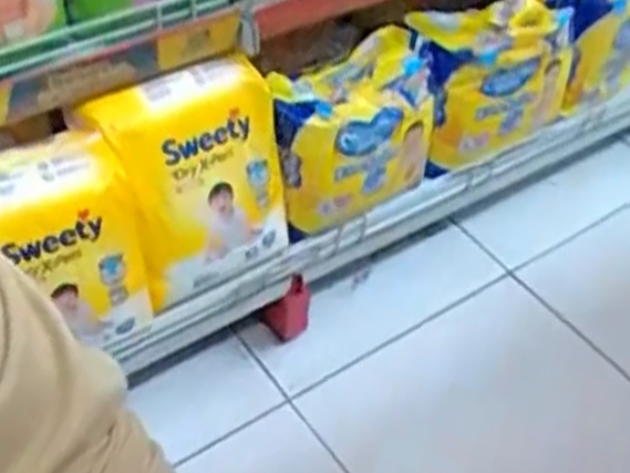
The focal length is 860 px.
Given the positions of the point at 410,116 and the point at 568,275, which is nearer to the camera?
the point at 410,116

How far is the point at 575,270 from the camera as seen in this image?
1380 mm

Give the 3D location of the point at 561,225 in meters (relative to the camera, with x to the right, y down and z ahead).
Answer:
(0.400, -0.018, 1.386)

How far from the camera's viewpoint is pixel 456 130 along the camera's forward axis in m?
1.126

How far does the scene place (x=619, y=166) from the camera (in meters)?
1.437

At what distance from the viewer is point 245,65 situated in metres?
0.889

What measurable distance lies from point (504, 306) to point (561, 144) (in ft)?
0.866

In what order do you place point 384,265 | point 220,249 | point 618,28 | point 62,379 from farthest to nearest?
1. point 384,265
2. point 618,28
3. point 220,249
4. point 62,379

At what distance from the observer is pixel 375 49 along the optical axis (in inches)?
40.74

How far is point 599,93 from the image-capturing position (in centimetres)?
132.1

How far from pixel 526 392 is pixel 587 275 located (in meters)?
0.216

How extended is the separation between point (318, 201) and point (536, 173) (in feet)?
1.488

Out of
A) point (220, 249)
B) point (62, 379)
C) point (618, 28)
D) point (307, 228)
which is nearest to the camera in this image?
point (62, 379)

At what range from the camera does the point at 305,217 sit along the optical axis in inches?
40.94

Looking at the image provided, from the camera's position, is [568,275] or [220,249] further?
[568,275]

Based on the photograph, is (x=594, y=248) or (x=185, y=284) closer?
(x=185, y=284)

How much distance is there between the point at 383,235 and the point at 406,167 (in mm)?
129

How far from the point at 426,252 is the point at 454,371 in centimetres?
21.0

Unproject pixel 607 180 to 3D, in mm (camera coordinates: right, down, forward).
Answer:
(492, -95, 1439)

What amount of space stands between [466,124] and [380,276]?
0.317 m

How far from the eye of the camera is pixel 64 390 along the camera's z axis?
26.7 cm

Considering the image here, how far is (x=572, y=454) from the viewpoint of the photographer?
1317 millimetres

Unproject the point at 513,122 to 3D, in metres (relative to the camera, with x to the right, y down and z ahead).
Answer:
(0.290, -0.167, 1.254)
